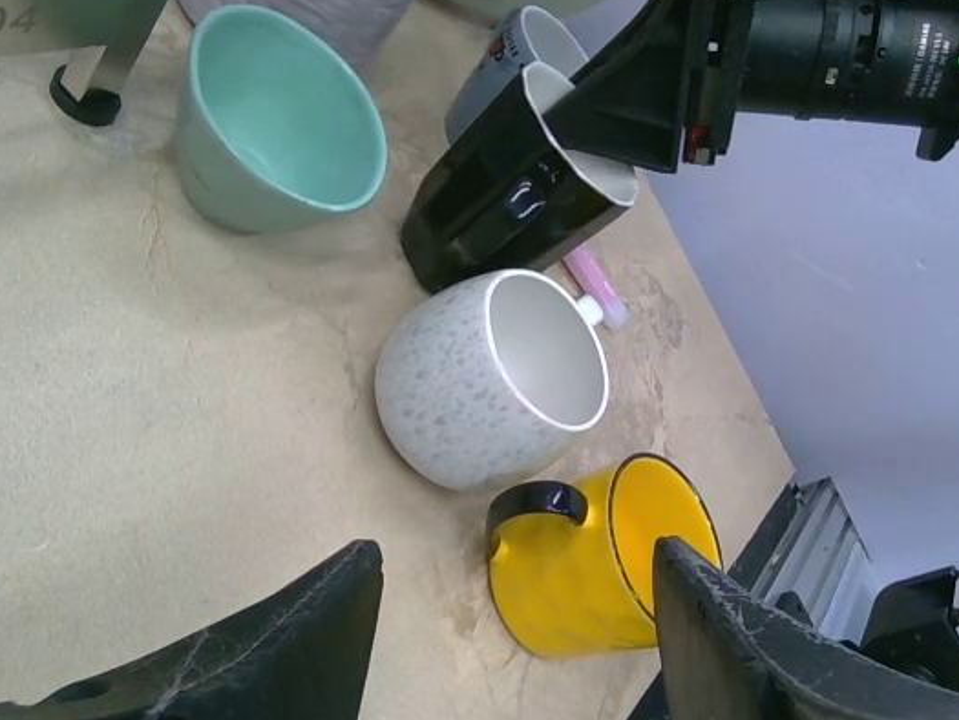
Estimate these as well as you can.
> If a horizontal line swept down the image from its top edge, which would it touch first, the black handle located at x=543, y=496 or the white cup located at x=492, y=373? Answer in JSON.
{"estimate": "the white cup"}
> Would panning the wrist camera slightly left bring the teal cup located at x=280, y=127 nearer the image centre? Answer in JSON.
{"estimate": "yes"}
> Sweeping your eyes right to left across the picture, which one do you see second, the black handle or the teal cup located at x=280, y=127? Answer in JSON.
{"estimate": "the teal cup"}
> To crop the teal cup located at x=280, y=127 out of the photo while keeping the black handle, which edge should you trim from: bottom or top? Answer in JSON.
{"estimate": "top"}
